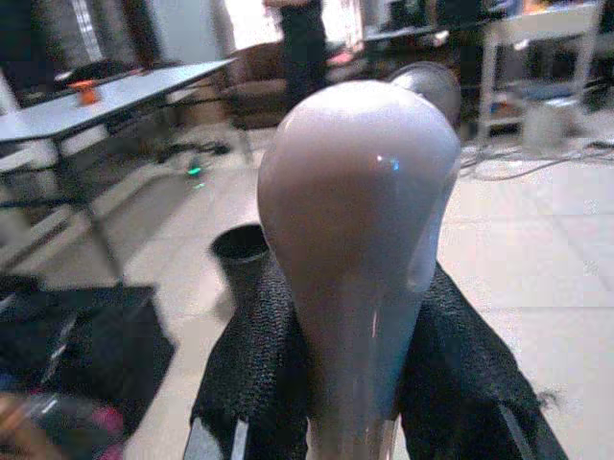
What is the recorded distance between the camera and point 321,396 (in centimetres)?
7.1

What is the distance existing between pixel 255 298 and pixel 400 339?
0.99 inches

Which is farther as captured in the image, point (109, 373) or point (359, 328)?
point (109, 373)

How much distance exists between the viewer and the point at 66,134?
3.595ft

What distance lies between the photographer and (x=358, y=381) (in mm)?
66

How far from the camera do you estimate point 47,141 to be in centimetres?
104.7

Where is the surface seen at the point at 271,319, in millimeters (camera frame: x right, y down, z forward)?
(-6, 15, 64)

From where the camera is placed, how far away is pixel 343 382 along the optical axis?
6.6 cm

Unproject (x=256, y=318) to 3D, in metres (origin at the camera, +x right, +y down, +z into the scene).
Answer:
(-0.008, 0.015, 0.065)

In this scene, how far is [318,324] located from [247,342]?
0.46 inches

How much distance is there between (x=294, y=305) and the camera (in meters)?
0.064

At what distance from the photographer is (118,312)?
976 millimetres

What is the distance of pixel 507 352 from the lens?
6.5cm

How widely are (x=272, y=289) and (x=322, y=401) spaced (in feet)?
0.076

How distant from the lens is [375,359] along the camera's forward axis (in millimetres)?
64

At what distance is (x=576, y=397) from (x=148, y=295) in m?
1.068

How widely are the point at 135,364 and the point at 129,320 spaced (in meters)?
0.108

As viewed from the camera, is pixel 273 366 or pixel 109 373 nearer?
pixel 273 366

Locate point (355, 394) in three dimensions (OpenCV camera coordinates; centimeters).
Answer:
(0.8, 2.9, 6.8)

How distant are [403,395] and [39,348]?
99.6 cm
